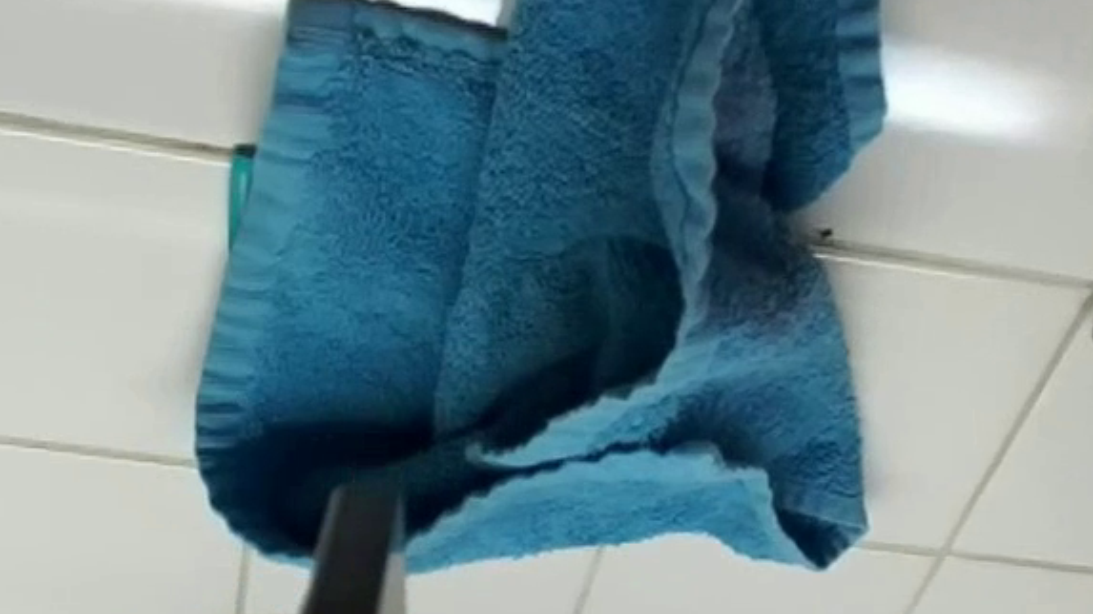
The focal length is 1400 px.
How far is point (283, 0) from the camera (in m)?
0.325
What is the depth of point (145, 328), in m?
0.388
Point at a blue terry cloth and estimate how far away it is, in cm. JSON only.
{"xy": [529, 338], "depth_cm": 37.5}
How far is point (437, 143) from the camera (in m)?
0.346
